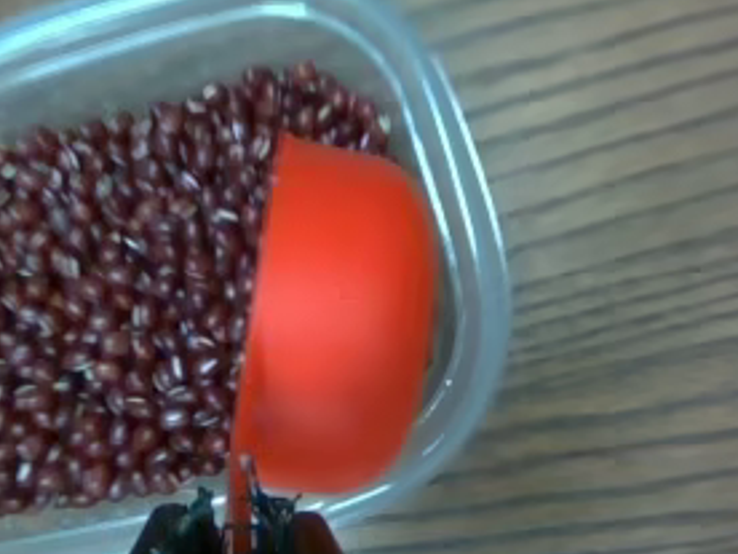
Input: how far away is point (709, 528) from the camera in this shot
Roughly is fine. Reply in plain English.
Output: Point (709, 528) appears at a camera distance of 0.24m.
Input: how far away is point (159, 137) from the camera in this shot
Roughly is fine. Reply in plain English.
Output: Point (159, 137) appears at a camera distance of 0.21m.
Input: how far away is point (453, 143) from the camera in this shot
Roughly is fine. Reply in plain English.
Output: Point (453, 143) appears at a camera distance of 0.17m.
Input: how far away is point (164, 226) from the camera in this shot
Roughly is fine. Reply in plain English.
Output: Point (164, 226) appears at a camera distance of 0.21m.
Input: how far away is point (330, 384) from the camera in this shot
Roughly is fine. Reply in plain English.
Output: Point (330, 384) appears at a camera distance of 0.13m.
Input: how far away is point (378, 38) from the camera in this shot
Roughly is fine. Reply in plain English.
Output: Point (378, 38) appears at a camera distance of 0.18m.
